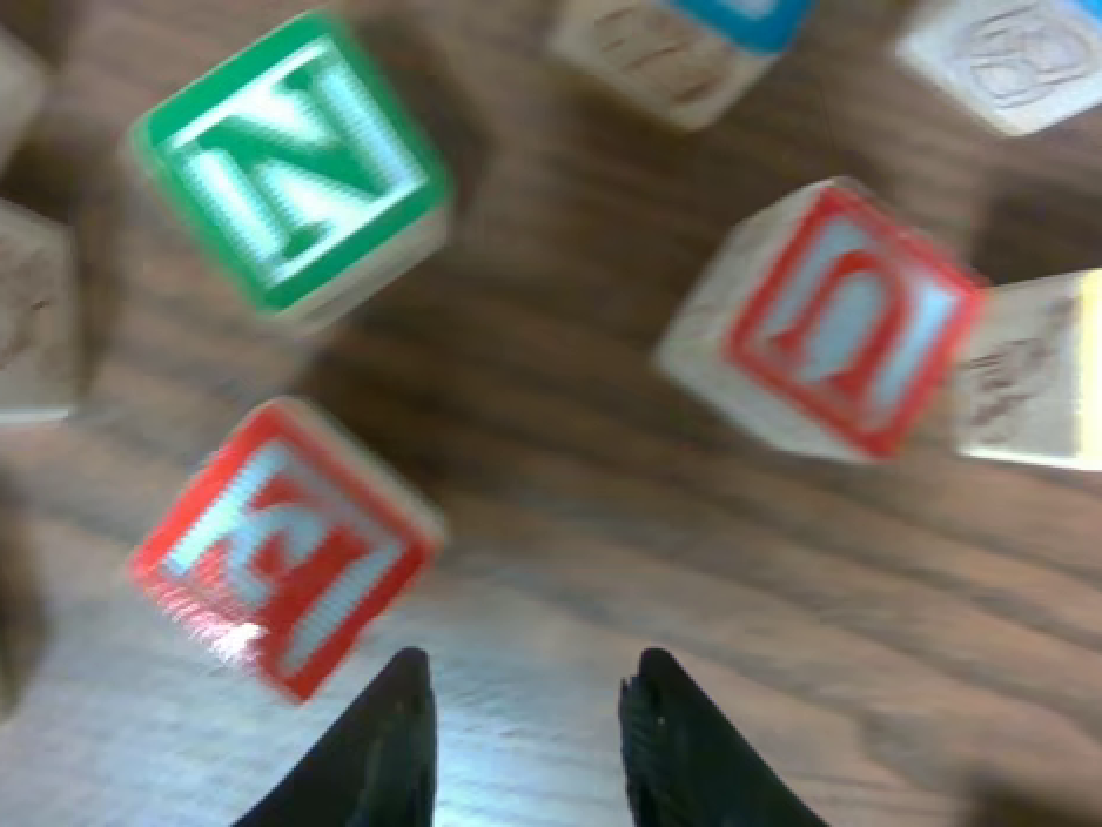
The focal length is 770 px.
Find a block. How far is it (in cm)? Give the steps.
Pixel: (287, 160)
Endpoints: (201, 244), (401, 107)
Apparent size = √((401 − 201)² + (244 − 107)²) = 242 px
Physical size ≈ 3.1 cm
Distance from the camera = focal length × physical size / apparent size = 770 × 3.1 / 242 = 9.9 cm
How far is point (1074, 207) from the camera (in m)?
0.140
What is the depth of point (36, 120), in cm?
12.1
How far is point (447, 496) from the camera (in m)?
0.131
